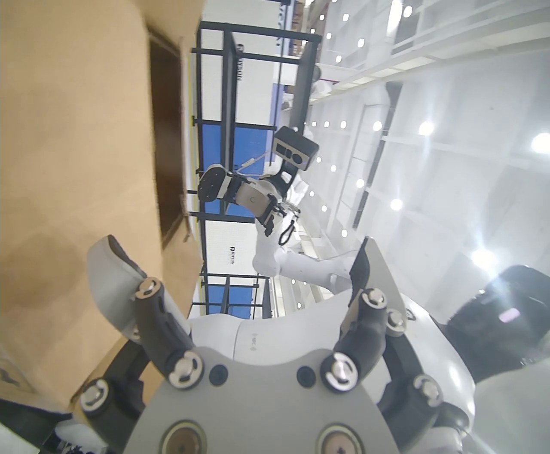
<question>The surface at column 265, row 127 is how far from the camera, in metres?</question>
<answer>2.9</answer>
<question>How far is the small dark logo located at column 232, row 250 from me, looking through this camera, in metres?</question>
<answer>3.8</answer>
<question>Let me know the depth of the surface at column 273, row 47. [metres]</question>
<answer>2.5</answer>
